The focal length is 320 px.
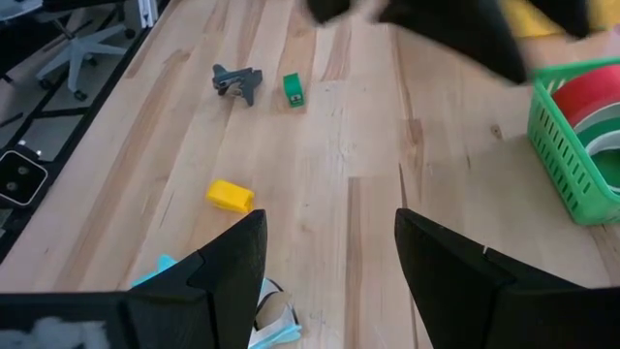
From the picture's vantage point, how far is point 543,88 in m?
0.218

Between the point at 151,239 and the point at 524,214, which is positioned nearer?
the point at 524,214

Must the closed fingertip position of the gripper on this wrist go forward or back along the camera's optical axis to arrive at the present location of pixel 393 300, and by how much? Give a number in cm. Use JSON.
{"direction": "forward", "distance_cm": 10.3}

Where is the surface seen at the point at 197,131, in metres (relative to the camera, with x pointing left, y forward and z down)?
(0.120, 0.342, -0.045)

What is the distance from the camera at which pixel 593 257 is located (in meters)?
0.203

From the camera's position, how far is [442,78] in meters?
0.320

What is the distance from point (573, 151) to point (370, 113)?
162 mm

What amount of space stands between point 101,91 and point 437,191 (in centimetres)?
43.9

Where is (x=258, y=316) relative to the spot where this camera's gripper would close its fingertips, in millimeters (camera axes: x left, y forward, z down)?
(44, 103, 78)

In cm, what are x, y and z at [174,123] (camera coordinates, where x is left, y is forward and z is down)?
(15.0, 35.6, -5.6)

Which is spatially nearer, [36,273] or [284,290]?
[284,290]

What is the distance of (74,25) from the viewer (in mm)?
2609

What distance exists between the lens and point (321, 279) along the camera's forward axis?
0.228 meters

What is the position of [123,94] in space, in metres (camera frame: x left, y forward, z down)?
(0.240, 0.410, -0.102)

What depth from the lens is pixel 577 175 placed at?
0.196 meters

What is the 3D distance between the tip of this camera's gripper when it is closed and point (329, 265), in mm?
134

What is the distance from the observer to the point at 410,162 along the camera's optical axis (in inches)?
10.65

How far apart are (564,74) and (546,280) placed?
9.04 inches

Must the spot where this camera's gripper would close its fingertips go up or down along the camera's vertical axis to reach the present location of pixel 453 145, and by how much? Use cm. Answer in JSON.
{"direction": "up", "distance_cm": 4.2}

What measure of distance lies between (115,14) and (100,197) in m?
2.974

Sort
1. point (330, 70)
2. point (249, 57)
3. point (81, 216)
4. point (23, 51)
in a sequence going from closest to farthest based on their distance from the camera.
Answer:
point (81, 216)
point (330, 70)
point (249, 57)
point (23, 51)

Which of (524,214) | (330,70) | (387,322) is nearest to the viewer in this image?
(387,322)

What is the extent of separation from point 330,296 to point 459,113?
0.654 feet

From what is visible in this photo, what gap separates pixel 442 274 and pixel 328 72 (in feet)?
1.018

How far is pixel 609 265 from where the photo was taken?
0.653 ft

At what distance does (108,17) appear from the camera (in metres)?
2.574

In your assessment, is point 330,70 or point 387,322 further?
point 330,70
